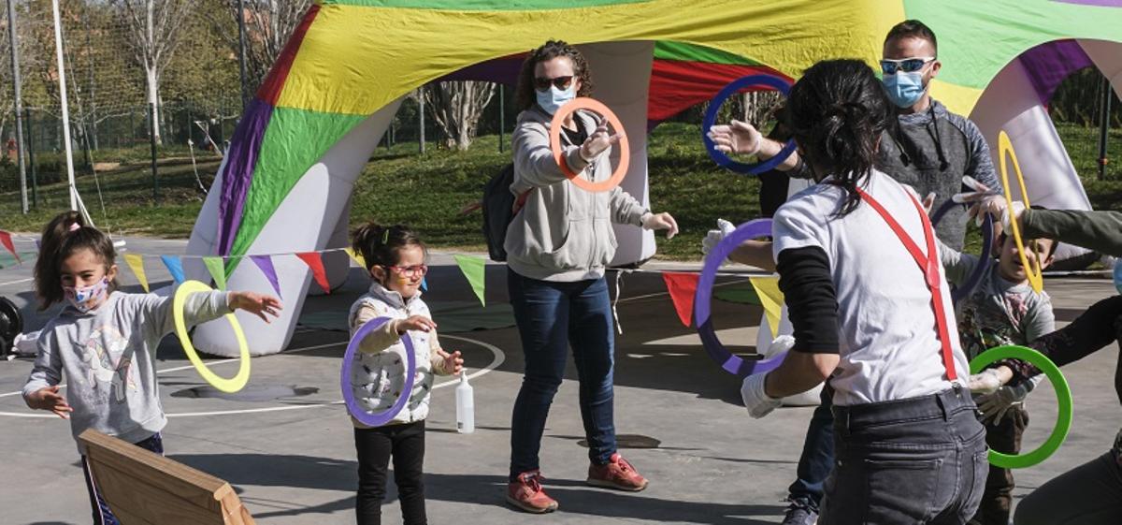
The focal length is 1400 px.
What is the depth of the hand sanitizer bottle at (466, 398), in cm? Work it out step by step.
Edges: (463, 370), (465, 434)
Actual size ≈ 33.7 cm
Size in the image = √((465 − 463)² + (434 − 370)²) = 64 px
Distance = focal length × actual size ÷ size in the image = 1400 × 33.7 ÷ 64 = 737.2 cm
